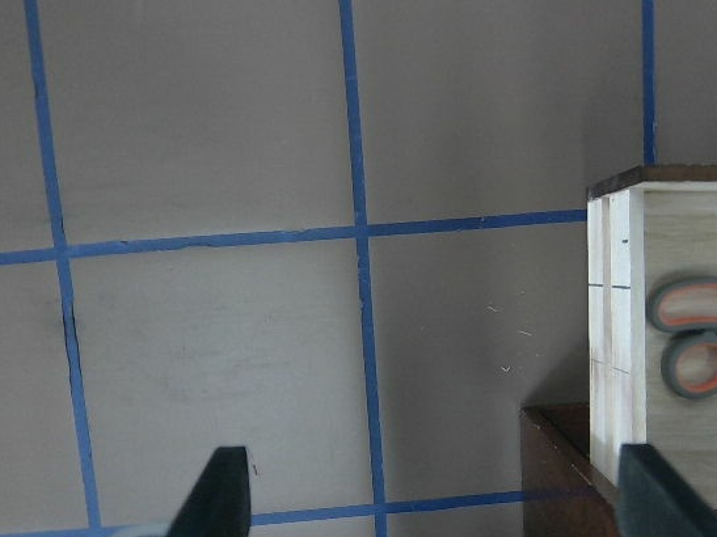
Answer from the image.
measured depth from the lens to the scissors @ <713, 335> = 37 cm
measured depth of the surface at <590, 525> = 37 cm
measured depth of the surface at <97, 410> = 51 cm
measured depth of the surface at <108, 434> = 51 cm
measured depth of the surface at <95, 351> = 50 cm
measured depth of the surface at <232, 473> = 12 cm
